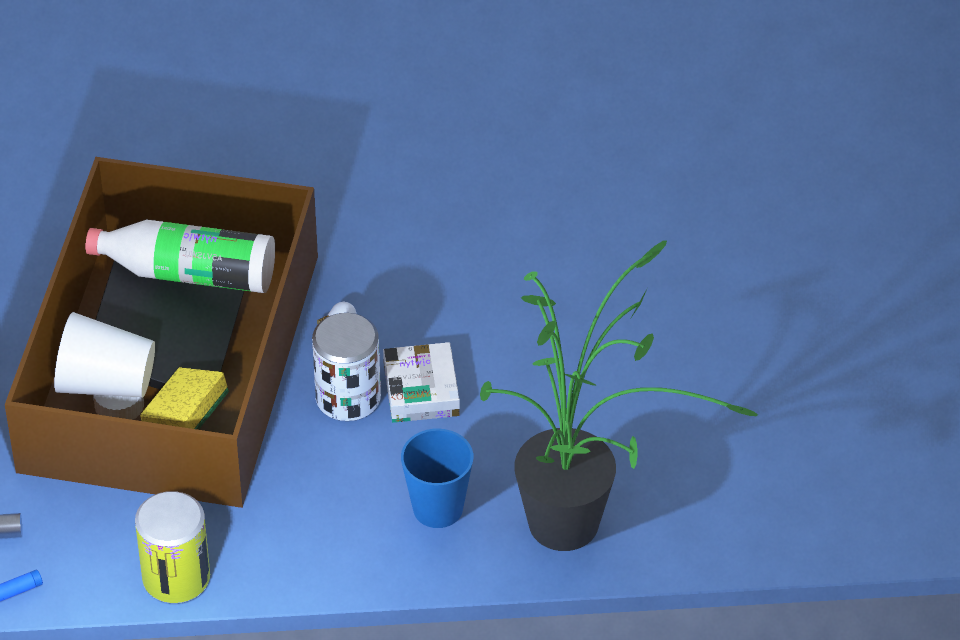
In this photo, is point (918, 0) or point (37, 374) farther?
point (918, 0)

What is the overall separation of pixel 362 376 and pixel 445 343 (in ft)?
0.44

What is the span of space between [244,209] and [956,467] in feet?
2.86

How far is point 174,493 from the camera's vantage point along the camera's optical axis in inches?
147.25

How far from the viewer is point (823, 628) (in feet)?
15.45

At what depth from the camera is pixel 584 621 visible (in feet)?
15.48

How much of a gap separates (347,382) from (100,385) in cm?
27.4

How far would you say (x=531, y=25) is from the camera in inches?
171.85

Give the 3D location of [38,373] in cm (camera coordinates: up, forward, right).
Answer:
(-6.0, 391.3, -49.4)

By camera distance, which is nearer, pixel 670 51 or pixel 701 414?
pixel 701 414

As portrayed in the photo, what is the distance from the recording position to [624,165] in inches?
165.63

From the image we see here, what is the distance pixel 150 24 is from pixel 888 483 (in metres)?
1.13

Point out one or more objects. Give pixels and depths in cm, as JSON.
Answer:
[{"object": "cup", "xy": [102, 360], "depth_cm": 384.0}, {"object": "can", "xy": [346, 366], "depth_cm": 387.0}]

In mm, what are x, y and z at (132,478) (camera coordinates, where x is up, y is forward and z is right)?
(-175, 3865, -384)

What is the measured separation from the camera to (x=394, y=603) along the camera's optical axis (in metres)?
3.78

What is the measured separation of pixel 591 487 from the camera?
3.76 metres

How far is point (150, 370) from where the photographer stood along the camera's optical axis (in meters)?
3.90

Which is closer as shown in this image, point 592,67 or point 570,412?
point 570,412
